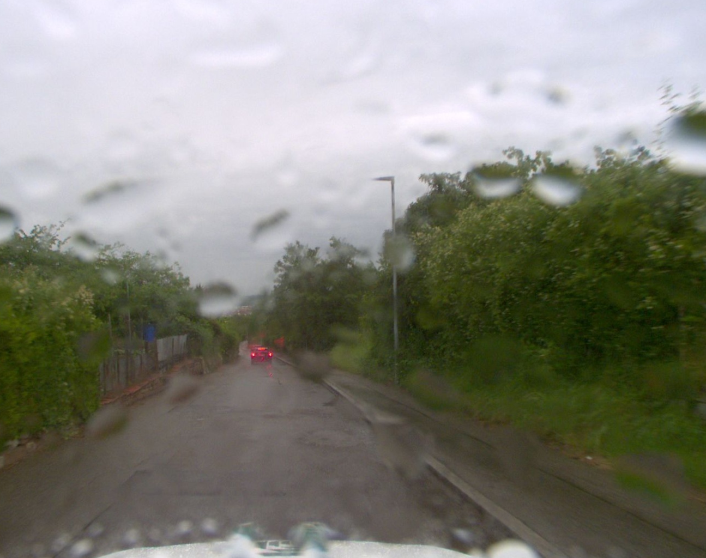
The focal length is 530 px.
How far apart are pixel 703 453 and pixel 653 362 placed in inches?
71.4

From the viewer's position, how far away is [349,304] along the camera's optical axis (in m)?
34.7

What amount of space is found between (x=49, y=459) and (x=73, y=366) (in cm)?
237

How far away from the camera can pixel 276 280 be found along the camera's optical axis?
43380mm

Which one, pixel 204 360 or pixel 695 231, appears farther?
pixel 204 360

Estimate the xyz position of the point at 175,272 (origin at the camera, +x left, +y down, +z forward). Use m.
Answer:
(13.76, -0.49, 39.04)

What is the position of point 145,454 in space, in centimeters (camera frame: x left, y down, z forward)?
(289, 239, 678)

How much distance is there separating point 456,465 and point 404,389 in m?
8.47

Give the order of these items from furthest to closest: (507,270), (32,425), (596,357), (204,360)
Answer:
(204,360) → (507,270) → (596,357) → (32,425)

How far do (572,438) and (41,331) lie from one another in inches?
289

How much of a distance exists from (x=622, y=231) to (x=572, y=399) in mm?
2077

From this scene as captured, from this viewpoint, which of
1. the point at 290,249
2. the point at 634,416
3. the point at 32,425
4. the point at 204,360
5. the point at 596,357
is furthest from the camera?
the point at 290,249

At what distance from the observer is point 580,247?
7.75 m

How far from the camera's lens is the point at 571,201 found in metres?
8.20

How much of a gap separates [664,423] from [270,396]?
1094 cm

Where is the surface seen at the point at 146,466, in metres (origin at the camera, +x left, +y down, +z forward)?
(2.64, 2.35, 6.20)

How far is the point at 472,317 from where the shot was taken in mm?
10273

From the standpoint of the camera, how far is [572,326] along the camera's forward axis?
8237 millimetres

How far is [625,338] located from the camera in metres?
6.90

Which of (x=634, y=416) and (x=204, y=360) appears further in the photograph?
(x=204, y=360)

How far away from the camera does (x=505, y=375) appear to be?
356 inches

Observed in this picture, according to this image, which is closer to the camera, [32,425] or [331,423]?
[32,425]

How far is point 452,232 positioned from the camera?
12.9m
